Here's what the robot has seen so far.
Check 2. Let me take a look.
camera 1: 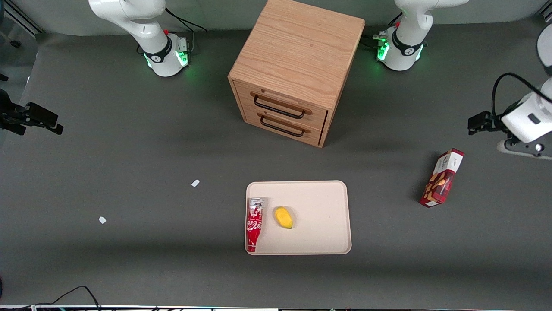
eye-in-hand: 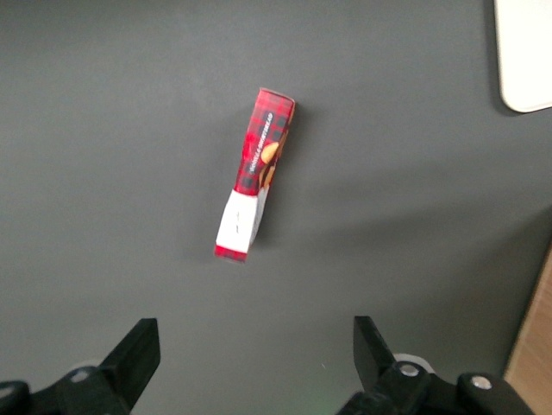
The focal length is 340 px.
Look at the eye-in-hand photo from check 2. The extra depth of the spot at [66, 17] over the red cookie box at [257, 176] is 61mm.
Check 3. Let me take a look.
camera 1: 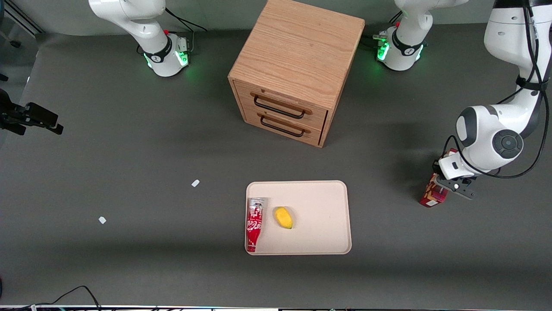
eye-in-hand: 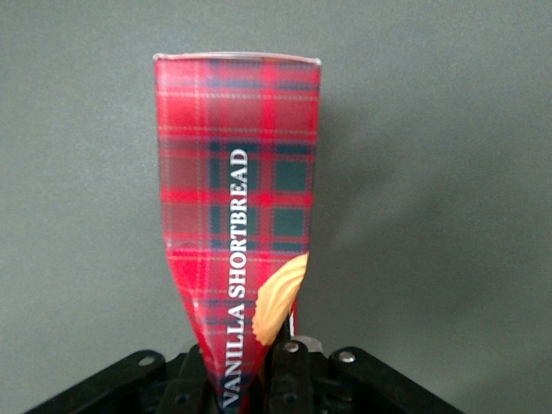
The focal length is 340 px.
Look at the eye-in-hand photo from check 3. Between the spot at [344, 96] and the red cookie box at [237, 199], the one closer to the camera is the red cookie box at [237, 199].
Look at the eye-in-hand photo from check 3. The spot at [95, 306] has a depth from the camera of 205mm.
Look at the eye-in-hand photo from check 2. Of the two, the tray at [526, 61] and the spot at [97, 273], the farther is the spot at [97, 273].
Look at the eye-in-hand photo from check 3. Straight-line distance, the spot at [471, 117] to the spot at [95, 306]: 243mm.
